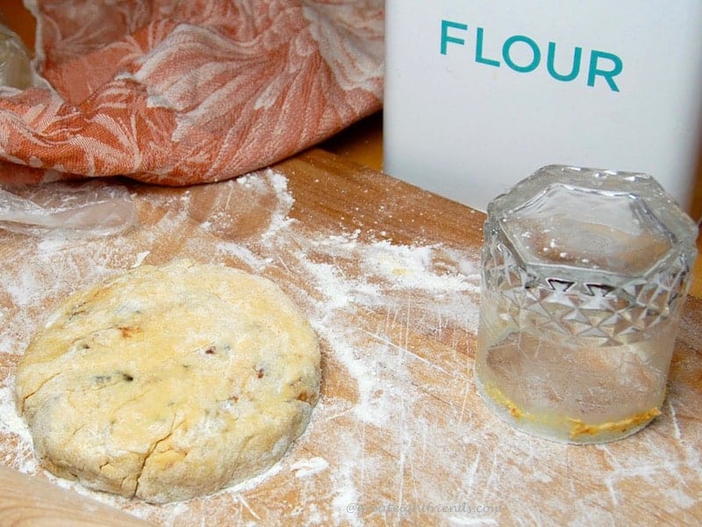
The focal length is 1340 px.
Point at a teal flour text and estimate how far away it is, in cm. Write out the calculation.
Location: (533, 55)
Endpoints: (442, 36), (619, 73)
Span in pixels = sqrt((619 - 442)^2 + (73 - 36)^2) = 181 px
Physical span ≈ 8.6 cm
Distance from the camera = focal length * physical span / span in pixels = 1340 * 8.6 / 181 = 63.7 cm
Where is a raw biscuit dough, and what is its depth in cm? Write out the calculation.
Location: (168, 382)
Endpoints: (18, 408), (318, 353)
Span in pixels = sqrt((318 - 18)^2 + (408 - 353)^2) = 305 px
Physical span ≈ 12.6 cm
Distance from the camera = focal length * physical span / span in pixels = 1340 * 12.6 / 305 = 55.4 cm
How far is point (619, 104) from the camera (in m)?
0.626
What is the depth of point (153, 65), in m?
0.741
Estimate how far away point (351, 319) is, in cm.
61.4
